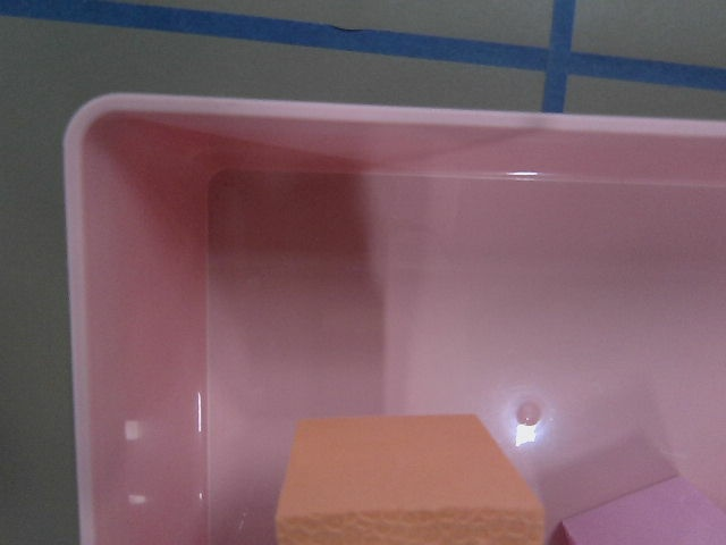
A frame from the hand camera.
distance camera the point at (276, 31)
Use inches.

I'd estimate 9.0 inches.

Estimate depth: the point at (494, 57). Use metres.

Roughly 0.234 metres.

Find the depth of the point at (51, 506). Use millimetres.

250 millimetres from the camera.

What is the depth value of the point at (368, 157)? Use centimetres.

Looks like 21.1 centimetres.

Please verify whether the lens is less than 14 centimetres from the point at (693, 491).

no

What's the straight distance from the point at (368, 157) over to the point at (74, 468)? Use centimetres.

Best guess: 20.0 centimetres.

